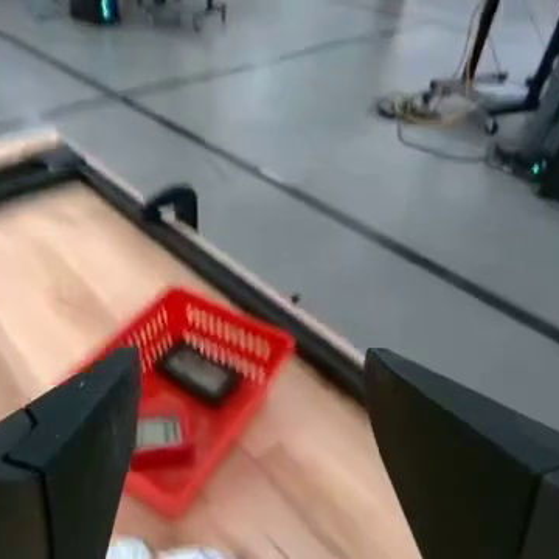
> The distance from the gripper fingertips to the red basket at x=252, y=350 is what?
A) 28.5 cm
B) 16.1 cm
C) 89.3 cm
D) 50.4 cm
A
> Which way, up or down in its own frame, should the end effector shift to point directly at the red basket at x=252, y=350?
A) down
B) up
A
